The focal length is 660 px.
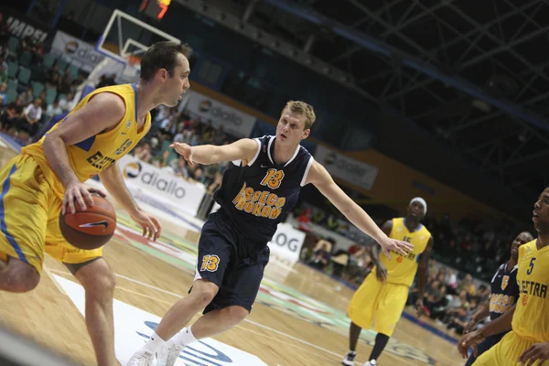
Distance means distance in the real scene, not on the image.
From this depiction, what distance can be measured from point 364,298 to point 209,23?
67.1ft

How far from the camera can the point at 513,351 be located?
4.20 meters

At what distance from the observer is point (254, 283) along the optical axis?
4523 millimetres

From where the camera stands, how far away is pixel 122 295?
20.3 ft

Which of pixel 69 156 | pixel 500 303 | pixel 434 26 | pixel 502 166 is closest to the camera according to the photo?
pixel 69 156

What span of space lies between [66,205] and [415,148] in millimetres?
26229

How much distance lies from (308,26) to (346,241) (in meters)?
8.67

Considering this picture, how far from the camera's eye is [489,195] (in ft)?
92.9

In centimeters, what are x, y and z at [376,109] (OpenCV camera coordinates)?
(437, -315, 2805)

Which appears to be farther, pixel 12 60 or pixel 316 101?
pixel 316 101

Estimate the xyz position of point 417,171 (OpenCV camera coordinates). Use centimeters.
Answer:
(642, -51, 2936)

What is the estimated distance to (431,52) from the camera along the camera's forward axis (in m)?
22.4

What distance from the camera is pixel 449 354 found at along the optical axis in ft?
38.1

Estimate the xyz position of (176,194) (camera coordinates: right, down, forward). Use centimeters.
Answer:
(-271, 32, 1806)

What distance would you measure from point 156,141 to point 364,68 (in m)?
11.2

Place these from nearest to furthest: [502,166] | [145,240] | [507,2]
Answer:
[145,240], [507,2], [502,166]

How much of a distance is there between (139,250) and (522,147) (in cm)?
2116

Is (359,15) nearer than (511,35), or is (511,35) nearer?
(511,35)

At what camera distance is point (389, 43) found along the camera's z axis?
24.8 meters

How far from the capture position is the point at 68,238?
310 centimetres

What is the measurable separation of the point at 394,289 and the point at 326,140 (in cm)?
2066

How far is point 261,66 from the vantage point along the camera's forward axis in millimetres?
27141

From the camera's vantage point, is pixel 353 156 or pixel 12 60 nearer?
pixel 12 60
